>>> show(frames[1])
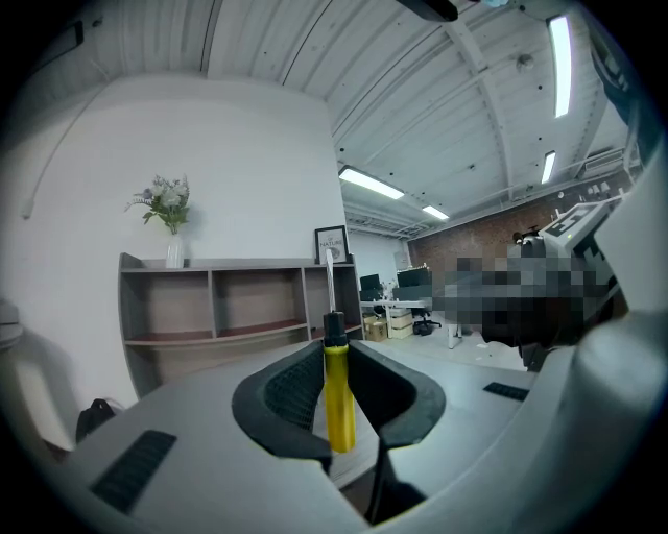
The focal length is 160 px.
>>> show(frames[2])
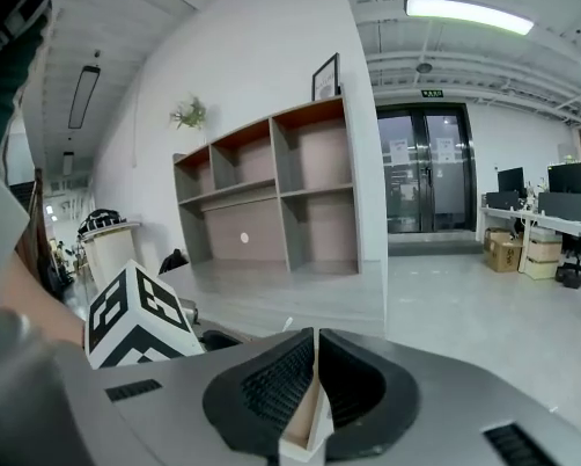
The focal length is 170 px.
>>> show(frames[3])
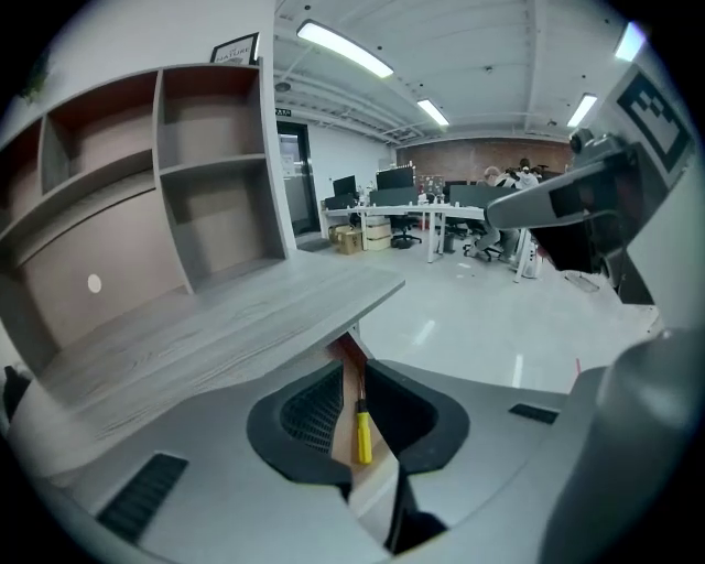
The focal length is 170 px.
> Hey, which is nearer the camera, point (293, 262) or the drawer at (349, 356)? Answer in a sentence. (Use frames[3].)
Point (293, 262) and the drawer at (349, 356) differ in depth, and the closer of them is the drawer at (349, 356).
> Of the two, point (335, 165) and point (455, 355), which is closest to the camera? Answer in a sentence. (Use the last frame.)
From the camera's viewpoint, the closer of point (335, 165) and point (455, 355) is point (455, 355).
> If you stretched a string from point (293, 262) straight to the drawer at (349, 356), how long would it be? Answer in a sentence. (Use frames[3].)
The distance from point (293, 262) to the drawer at (349, 356) is 0.27 m.
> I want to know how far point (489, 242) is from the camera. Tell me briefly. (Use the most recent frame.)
The distance from the camera to point (489, 242) is 1.94 m.
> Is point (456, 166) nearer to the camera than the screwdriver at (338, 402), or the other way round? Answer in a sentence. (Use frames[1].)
In the depth comparison of the screwdriver at (338, 402) and point (456, 166), the closer one is the screwdriver at (338, 402).
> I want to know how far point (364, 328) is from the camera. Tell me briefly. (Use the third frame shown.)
The distance from the camera to point (364, 328) is 1.23 m.
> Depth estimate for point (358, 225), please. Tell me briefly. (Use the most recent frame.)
The z-distance from the camera to point (358, 225) is 3.30 m.
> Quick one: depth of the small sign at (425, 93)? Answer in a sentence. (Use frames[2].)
The small sign at (425, 93) lies at roughly 1.65 m from the camera.
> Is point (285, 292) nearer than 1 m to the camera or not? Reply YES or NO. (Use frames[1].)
YES
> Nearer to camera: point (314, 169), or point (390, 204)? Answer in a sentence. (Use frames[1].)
Comparing point (314, 169) with point (390, 204), the nearer to the camera is point (314, 169).
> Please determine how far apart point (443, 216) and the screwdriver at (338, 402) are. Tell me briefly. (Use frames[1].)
Point (443, 216) and the screwdriver at (338, 402) are 4.38 m apart.
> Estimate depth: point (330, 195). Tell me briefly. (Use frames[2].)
Point (330, 195) sits 0.64 m from the camera.
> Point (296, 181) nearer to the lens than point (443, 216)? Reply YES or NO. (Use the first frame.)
YES
